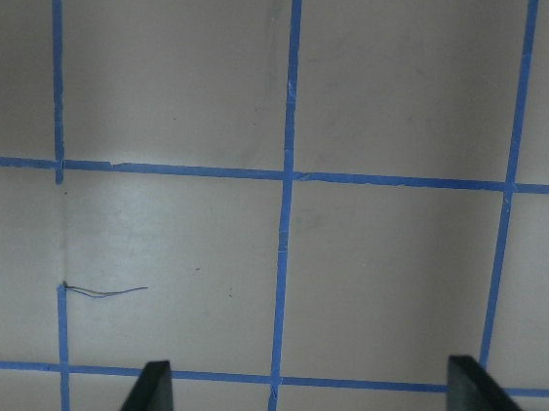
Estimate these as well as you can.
- The spot at pixel (x=363, y=390) and the spot at pixel (x=466, y=9): which is further from the camera?
- the spot at pixel (x=363, y=390)
- I'd like to know the distance between the spot at pixel (x=403, y=189) and the spot at pixel (x=363, y=390).
- 240 mm
- Is the spot at pixel (x=258, y=6) less than 300 mm away from where the picture was taken? Write 1 for yes and 0 for no.
- 0
